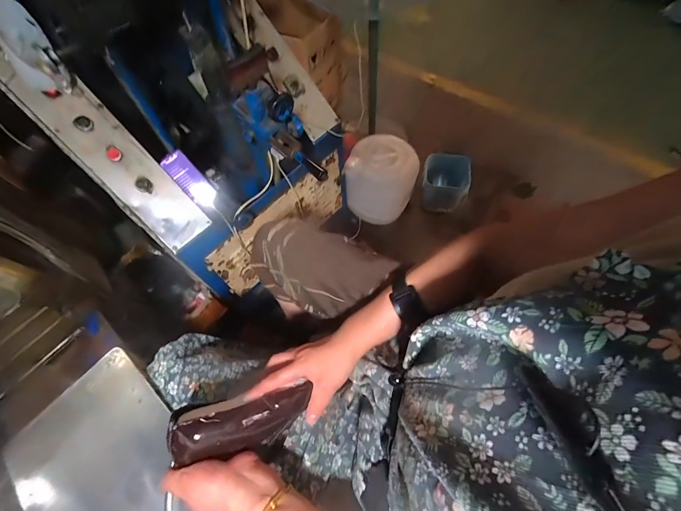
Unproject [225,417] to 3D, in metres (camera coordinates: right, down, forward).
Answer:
(-0.145, 0.204, 0.398)

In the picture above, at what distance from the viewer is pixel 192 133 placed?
1121 mm

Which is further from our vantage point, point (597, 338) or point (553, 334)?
point (553, 334)

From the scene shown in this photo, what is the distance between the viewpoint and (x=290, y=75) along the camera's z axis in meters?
0.967

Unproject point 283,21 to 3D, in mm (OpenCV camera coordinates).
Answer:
(-259, -1071, 1447)

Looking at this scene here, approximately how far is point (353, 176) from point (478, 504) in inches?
53.25

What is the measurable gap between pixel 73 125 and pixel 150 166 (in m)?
0.174

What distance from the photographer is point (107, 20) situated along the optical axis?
596 millimetres

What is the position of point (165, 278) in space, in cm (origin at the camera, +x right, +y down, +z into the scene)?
(-67.3, 9.0, 121.4)

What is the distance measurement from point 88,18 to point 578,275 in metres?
0.830

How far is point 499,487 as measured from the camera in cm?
18.1

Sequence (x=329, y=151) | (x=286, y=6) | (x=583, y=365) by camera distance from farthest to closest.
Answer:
(x=286, y=6)
(x=329, y=151)
(x=583, y=365)

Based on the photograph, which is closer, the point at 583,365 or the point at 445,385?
the point at 583,365

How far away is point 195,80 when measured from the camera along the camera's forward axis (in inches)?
32.51

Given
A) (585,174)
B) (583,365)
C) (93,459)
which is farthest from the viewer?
(585,174)

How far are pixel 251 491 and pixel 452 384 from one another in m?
0.260

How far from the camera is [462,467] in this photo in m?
0.203

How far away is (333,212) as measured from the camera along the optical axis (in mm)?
1356

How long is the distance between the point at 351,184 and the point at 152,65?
32.82 inches

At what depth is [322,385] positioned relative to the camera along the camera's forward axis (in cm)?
42.5

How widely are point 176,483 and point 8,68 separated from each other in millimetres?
920

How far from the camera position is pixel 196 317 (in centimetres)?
102.4

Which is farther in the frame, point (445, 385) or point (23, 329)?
point (23, 329)
